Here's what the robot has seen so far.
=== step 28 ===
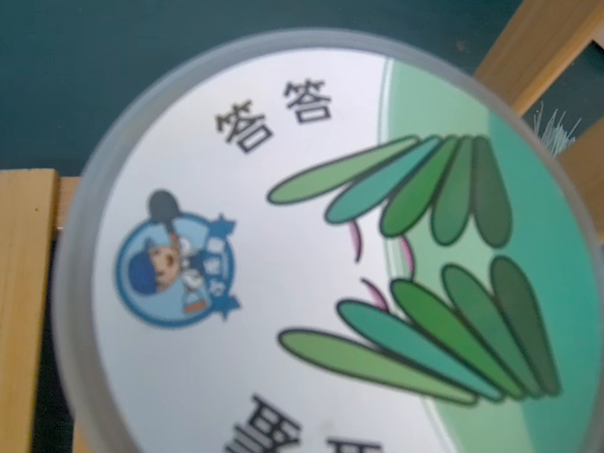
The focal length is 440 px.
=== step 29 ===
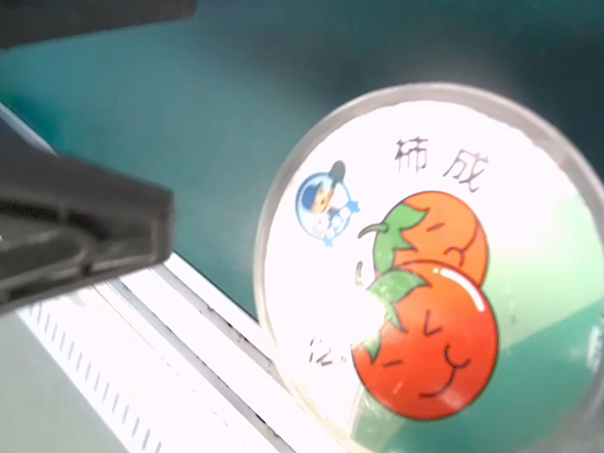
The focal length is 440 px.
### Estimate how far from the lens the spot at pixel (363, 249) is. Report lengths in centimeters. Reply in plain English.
Depth: 10.9 centimetres.

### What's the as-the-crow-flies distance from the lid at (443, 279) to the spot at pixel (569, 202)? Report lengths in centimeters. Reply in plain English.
That's roughly 2.9 centimetres.

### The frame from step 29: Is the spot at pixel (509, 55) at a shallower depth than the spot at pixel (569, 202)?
No.

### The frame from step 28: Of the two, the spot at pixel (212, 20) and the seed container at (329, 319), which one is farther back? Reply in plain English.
My answer is the spot at pixel (212, 20).

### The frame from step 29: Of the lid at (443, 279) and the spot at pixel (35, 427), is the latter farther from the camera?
Yes.

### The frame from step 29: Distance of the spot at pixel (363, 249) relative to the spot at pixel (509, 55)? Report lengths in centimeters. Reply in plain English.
Straight line: 10.5 centimetres.

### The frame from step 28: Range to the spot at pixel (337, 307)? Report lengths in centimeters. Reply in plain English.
7.0 centimetres.

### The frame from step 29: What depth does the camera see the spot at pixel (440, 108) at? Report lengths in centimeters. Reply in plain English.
The depth is 10.4 centimetres.

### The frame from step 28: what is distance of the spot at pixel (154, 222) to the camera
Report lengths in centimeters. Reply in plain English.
Estimated at 7.1 centimetres.

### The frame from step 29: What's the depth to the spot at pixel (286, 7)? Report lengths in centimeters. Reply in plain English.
The depth is 21.5 centimetres.

